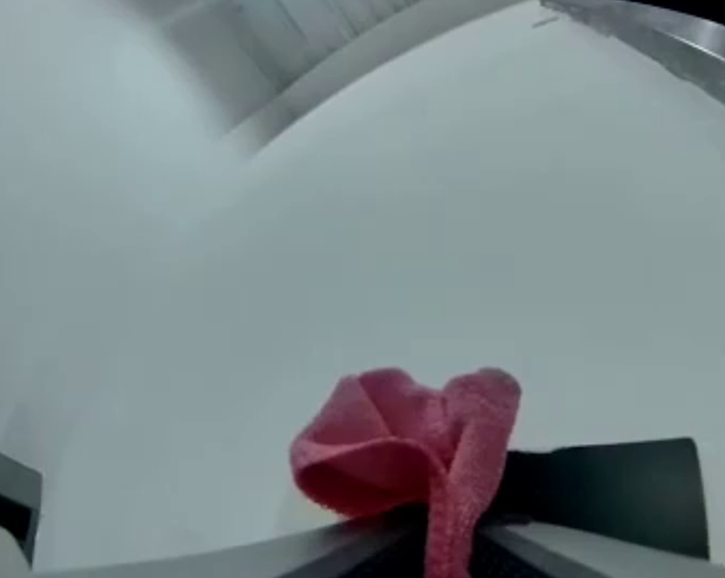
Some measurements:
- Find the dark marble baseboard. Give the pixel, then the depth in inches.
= Not in this picture
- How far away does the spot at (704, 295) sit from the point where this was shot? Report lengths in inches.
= 2.9
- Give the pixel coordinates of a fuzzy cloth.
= (386, 450)
